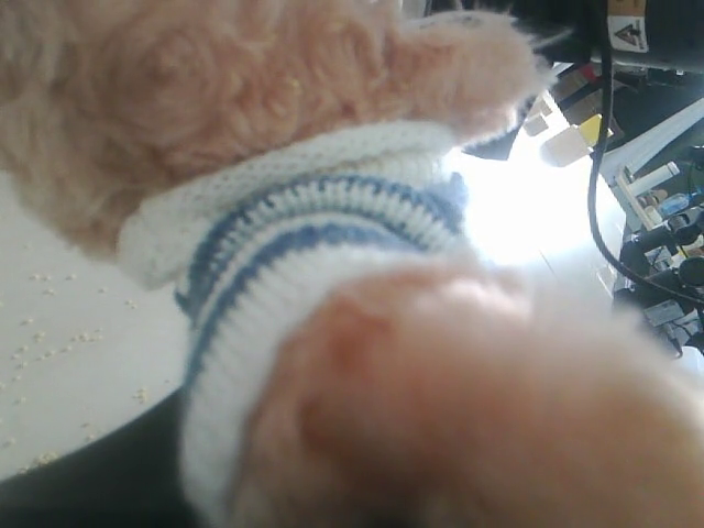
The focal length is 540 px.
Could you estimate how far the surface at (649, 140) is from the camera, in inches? 111.6 in
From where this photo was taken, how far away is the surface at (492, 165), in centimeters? 90.2 cm
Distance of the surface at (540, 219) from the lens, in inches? 38.0 in
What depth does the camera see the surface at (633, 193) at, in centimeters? 258.6 cm
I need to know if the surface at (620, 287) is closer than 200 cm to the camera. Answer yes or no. Yes
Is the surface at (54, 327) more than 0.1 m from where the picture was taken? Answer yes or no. Yes
